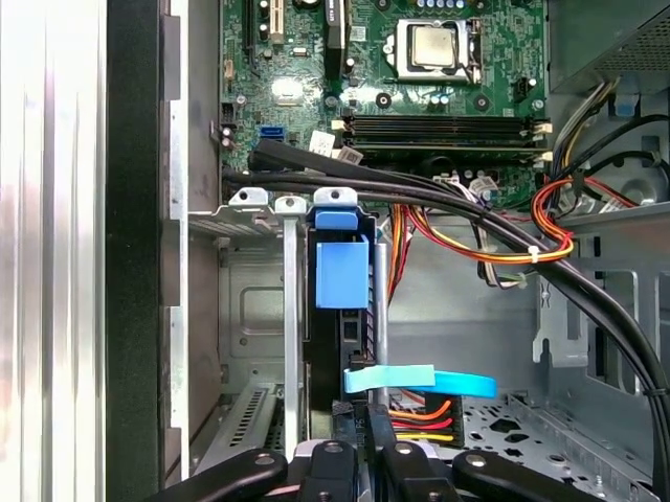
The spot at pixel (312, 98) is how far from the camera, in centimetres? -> 30.6 centimetres
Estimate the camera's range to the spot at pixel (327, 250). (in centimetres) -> 16.4 centimetres
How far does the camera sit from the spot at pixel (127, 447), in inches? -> 5.6 inches
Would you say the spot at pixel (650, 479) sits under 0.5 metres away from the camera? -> yes
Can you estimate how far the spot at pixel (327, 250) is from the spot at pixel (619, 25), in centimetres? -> 24.0 centimetres
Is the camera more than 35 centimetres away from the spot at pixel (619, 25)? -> no
